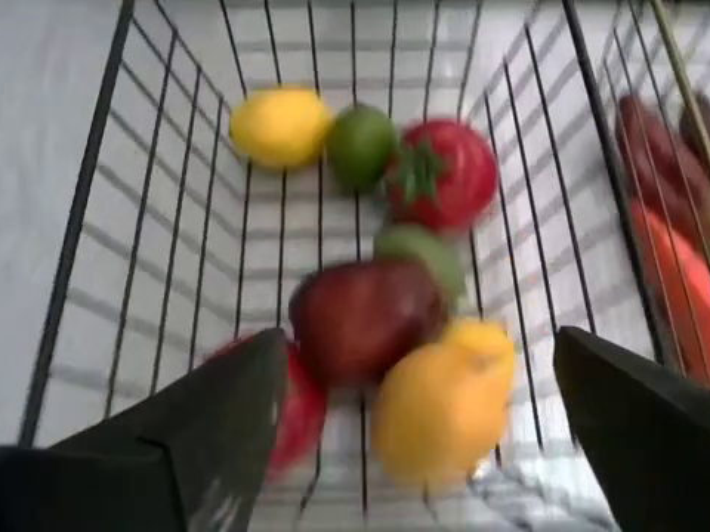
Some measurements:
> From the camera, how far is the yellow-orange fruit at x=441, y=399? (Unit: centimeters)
It's roughly 19.9 centimeters from the lens.
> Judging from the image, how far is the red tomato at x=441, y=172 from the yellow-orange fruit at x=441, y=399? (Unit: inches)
It comes to 5.1 inches.
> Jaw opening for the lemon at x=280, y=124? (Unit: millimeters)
Close to 64 millimeters.
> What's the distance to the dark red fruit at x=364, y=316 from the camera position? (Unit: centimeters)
Its depth is about 22.2 centimeters.
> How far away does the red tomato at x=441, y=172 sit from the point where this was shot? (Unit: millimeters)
Close to 271 millimeters.
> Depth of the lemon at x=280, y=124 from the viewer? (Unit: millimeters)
303 millimeters.
